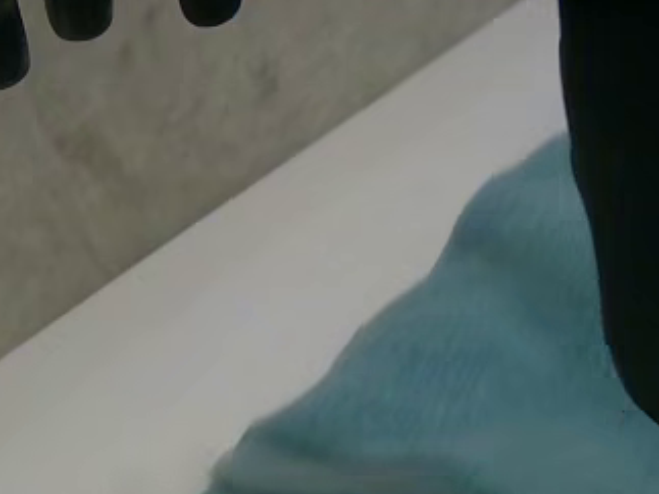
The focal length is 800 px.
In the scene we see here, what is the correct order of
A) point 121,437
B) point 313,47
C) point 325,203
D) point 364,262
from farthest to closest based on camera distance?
point 313,47 → point 325,203 → point 364,262 → point 121,437

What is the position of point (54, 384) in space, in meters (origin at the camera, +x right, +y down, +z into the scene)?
(-0.188, 0.094, 0.525)

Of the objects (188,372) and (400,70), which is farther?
(400,70)

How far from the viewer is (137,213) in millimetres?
680

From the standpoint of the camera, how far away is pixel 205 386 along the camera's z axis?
17.57 inches

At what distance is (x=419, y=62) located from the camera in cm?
85.1

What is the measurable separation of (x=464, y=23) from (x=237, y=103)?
0.29 m

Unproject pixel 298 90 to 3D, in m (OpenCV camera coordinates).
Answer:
(-0.031, -0.146, 0.770)

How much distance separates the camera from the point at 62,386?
51.7 cm

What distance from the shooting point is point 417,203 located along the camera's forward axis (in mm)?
571

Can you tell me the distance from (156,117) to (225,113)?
6.8cm

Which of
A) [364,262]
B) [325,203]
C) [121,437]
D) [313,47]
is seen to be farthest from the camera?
[313,47]

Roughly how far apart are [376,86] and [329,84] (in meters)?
0.06

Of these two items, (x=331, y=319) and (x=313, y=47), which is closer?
(x=331, y=319)

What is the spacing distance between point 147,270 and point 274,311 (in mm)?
193

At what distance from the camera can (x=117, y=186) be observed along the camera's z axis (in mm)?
669

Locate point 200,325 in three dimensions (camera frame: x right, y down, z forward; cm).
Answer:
(-8.4, 5.1, 51.7)

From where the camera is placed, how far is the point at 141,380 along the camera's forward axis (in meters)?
0.48

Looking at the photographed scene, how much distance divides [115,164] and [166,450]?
33.1 cm

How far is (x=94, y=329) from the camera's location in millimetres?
584

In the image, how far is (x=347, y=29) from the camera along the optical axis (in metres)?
0.80

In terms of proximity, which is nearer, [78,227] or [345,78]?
[78,227]

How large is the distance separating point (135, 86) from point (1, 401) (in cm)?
28.7
